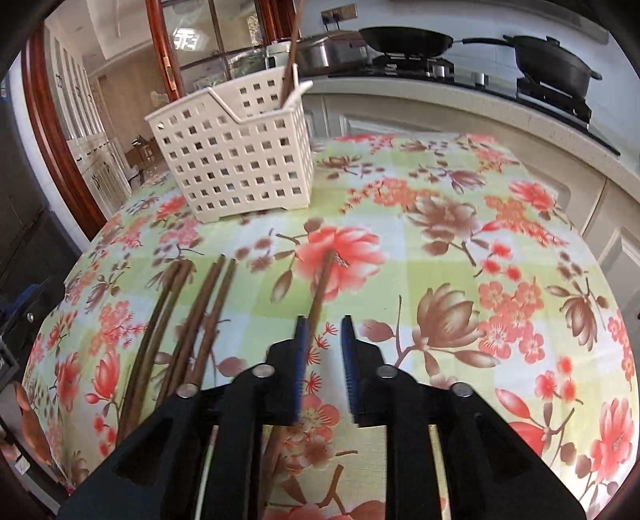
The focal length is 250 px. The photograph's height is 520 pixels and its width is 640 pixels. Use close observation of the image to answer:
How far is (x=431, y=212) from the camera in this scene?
227mm

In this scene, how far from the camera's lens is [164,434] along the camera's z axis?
0.047 m

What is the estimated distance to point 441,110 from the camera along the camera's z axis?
383mm

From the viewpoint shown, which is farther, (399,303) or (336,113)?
(336,113)

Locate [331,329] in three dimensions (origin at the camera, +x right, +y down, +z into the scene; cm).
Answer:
(0.6, 4.3, 16.0)

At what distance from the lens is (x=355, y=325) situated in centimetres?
16.0

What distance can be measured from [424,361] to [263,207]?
21.4 centimetres

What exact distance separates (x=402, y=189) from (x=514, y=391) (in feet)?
0.754

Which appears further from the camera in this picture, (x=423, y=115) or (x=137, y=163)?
(x=137, y=163)

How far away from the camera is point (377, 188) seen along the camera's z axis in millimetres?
270

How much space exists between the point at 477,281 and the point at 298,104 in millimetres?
224

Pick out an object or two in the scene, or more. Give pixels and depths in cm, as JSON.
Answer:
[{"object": "single chopstick", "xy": [322, 284], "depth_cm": 18.7}]

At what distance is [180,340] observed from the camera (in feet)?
0.545

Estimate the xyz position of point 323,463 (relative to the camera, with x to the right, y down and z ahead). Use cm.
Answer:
(0.1, 10.8, 10.2)

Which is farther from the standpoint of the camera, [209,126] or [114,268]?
[114,268]

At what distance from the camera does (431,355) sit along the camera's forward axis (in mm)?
136

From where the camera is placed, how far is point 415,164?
0.991ft

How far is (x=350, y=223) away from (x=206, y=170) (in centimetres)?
15.7
